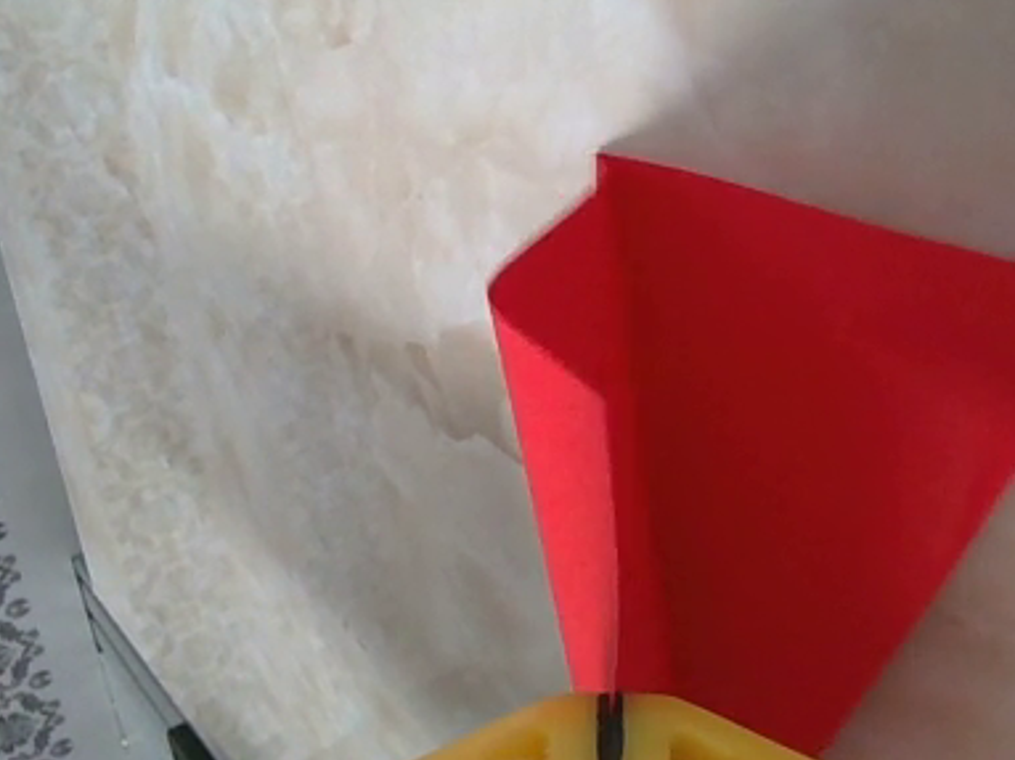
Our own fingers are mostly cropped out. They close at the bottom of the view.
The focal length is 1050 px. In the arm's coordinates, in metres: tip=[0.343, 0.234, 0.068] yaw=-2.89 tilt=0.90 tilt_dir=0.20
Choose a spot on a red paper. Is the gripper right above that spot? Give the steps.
Red paper: at (780, 401)
Spot straight below the gripper: (964, 540)
Error right in the image ≈ -0.022 m
Error up in the image ≈ 0.013 m
Image right, in the arm's axes = (cos(yaw), sin(yaw)) = (cos(-2.89), sin(-2.89)) = (-0.969, -0.249)
Image up, in the arm's axes = (-sin(yaw), cos(yaw)) = (0.249, -0.969)
Move = error right · image right + error up · image up = -0.022 · (-0.969, -0.249) + 0.013 · (0.249, -0.969) = (0.025, -0.007) m
Target = tip + move = (0.343, 0.234) + (0.025, -0.007) = (0.368, 0.227) m
Distance to move = √(0.025² + (-0.007)²) = 0.026 m
Lined up (within 0.02 m)? 0.026 ≥ 0.02, so no
